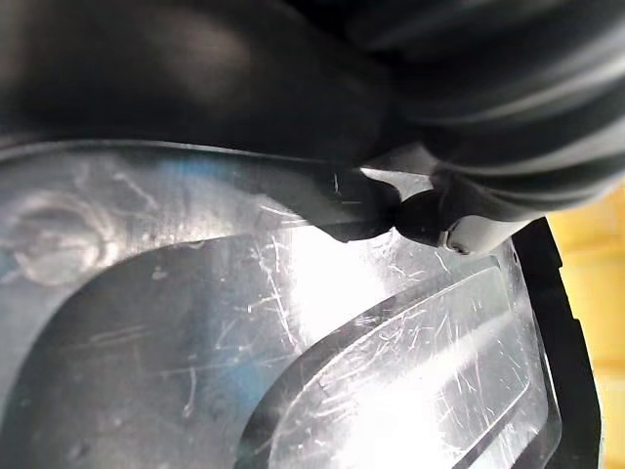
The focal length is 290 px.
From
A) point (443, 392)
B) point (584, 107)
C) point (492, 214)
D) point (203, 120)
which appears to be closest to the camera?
point (584, 107)

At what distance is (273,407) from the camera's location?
2.65 inches

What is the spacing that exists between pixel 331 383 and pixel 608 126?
7.4 cm

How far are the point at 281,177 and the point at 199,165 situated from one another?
0.069 ft

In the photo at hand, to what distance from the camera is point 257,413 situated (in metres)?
0.065

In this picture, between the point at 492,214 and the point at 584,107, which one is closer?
the point at 584,107

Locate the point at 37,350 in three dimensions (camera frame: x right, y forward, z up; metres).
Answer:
(-0.045, 0.047, -0.017)

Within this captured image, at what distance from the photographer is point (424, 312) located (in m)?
0.106

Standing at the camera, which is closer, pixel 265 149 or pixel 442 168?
pixel 265 149

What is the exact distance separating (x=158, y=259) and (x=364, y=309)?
58 millimetres

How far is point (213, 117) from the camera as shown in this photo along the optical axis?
0.199ft

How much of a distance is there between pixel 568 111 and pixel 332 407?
0.256 ft

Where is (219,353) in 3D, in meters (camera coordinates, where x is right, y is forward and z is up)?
(-0.022, 0.063, -0.023)

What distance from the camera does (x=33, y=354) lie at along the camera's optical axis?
0.153ft

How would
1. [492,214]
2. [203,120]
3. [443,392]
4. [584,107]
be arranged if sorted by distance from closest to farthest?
1. [584,107]
2. [203,120]
3. [492,214]
4. [443,392]

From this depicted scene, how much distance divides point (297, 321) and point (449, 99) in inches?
2.30

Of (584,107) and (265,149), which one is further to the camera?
(265,149)

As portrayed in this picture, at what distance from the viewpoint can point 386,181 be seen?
10.3 cm

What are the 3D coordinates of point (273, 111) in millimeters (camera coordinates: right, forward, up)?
(-10, 64, 29)

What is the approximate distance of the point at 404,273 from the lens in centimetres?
10.2

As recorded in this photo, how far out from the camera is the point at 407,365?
9.8 cm

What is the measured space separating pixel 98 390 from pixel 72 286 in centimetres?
1.8

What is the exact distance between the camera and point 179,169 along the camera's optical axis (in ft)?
0.212
